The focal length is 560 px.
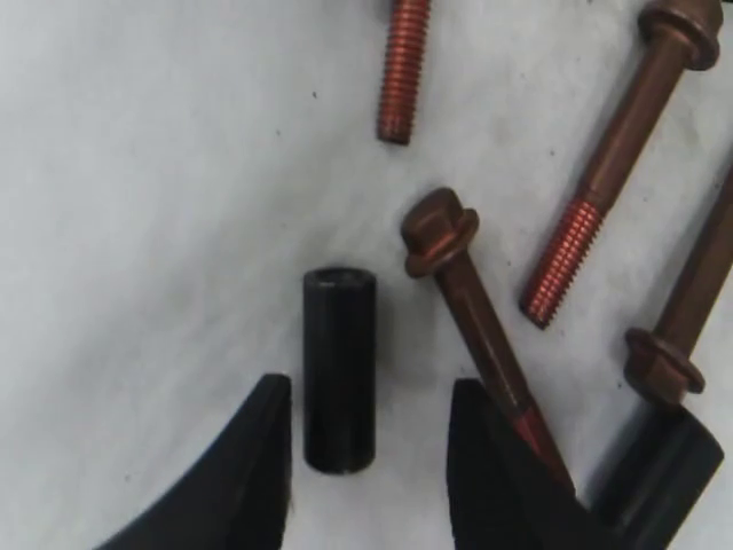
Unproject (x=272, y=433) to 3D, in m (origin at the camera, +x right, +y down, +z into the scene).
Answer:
(-0.016, 0.031, 0.095)

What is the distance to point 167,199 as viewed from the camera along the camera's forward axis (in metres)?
0.119

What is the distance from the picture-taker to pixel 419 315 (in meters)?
0.134

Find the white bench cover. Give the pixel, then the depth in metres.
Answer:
(150,206), 0.118 metres

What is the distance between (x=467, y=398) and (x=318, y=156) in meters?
0.059

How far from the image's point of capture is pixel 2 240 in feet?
0.373

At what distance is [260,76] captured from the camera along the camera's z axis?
118mm

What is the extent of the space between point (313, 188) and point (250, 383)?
4.6cm

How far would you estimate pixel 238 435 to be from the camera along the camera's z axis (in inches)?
3.63

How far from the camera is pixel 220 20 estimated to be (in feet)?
0.381

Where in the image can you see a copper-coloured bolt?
[471,308]

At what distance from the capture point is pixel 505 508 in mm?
81

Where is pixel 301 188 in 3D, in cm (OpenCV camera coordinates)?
(-1.4, -1.4, 12.4)

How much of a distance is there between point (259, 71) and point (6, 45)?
0.048 metres

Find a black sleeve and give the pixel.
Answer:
(338, 369)

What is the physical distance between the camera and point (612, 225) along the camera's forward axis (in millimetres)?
141

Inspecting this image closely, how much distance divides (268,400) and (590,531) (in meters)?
0.055

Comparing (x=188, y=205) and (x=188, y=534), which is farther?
(x=188, y=205)

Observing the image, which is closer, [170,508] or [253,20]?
[170,508]
